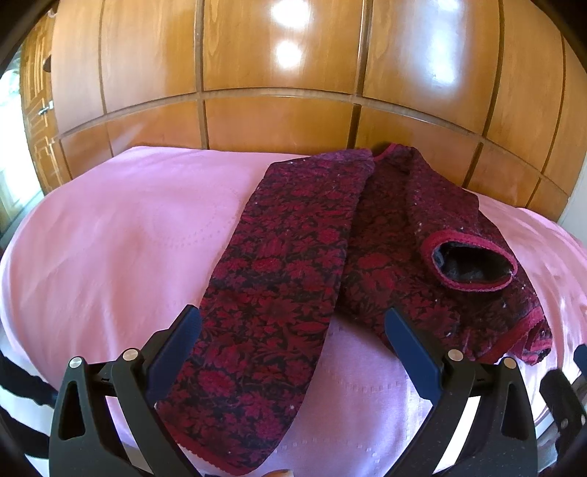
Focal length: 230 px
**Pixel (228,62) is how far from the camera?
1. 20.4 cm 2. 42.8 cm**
2. 42.8 cm

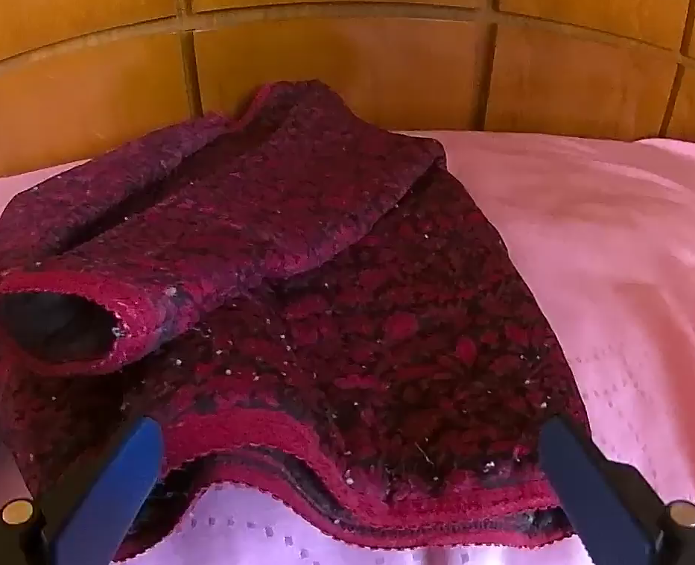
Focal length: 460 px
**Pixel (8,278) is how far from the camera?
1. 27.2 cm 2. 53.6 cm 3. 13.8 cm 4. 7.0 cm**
3. 13.8 cm

